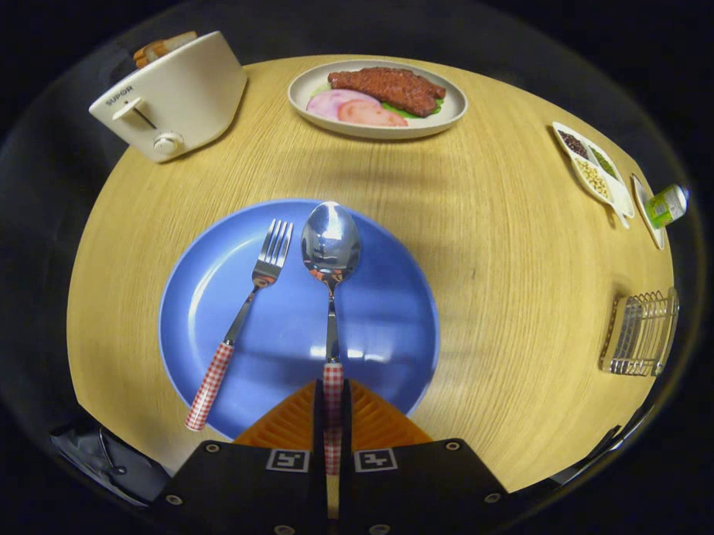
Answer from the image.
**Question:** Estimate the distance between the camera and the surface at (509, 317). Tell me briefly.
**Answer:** It's about 17.8 centimeters away.

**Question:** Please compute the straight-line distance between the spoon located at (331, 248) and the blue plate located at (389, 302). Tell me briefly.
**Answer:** ~5.7 centimeters

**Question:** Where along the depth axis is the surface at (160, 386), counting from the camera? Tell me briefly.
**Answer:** It's 16.5 centimeters away.

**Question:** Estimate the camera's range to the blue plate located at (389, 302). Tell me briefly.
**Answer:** The blue plate located at (389, 302) sits about 17.1 centimeters away.

